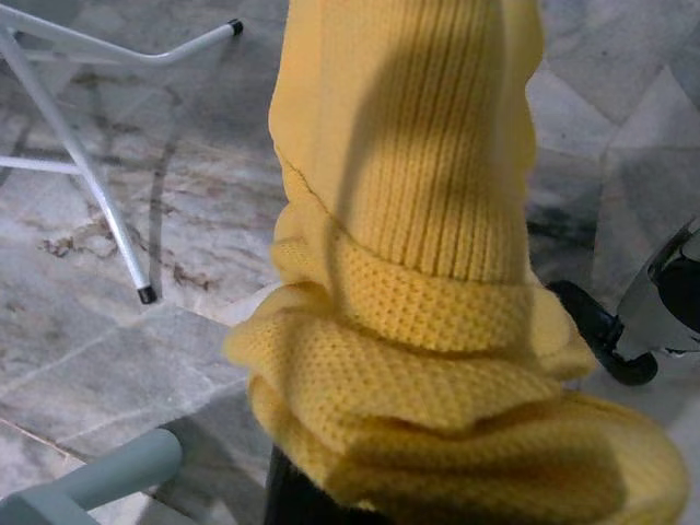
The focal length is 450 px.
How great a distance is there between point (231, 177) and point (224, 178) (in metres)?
0.013

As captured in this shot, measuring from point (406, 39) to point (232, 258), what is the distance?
75.8 centimetres

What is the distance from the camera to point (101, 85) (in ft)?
3.034

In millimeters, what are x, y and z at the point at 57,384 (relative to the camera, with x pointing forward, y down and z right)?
(785, 221, -529)

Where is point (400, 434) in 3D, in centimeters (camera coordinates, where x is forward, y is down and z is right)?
(6.5, 2.6, 0.7)

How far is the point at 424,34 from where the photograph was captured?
0.210 feet

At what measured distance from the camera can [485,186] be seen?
0.060m

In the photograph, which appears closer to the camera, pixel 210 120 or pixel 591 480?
pixel 591 480

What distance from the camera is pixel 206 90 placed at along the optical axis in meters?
0.883

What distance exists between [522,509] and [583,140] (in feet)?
2.659

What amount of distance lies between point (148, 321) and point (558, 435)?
2.709 ft

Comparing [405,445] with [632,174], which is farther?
[632,174]

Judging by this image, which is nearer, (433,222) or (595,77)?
(433,222)

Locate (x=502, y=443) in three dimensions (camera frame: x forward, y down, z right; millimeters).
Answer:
(64, 27, 22)

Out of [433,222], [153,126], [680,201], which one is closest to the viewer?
[433,222]

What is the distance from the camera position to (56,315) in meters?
0.817

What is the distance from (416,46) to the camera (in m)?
0.064

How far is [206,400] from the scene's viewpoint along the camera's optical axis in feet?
2.415

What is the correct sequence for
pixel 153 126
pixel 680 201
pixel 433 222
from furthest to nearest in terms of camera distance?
pixel 153 126, pixel 680 201, pixel 433 222

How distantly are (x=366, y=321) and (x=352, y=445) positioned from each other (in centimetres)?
1.9

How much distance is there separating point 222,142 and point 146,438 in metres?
0.537

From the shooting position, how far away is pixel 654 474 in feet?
0.213

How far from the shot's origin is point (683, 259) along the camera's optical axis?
1.256ft
